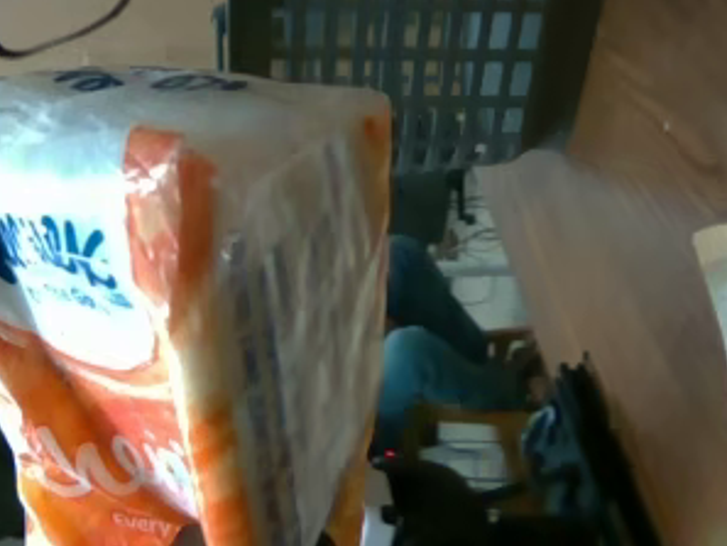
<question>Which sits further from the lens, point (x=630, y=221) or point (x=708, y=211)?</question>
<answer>point (x=630, y=221)</answer>
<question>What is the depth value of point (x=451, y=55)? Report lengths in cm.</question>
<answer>59 centimeters</answer>
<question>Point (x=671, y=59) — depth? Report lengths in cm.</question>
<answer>49 centimeters</answer>
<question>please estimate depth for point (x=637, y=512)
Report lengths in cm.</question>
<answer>51 centimeters</answer>
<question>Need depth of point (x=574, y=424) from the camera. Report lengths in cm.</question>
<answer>55 centimeters</answer>
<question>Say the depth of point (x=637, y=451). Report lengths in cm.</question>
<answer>51 centimeters</answer>
